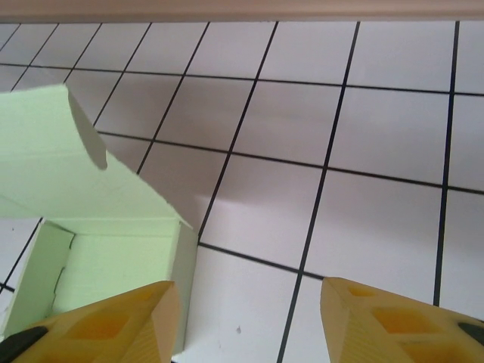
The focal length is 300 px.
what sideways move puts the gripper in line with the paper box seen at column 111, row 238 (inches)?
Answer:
5.4 inches left
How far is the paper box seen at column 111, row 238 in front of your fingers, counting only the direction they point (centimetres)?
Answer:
~18.4 centimetres
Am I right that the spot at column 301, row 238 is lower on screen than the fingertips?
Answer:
no
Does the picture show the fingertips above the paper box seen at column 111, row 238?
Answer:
no
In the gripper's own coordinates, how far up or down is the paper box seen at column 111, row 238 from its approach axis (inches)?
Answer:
4.6 inches down
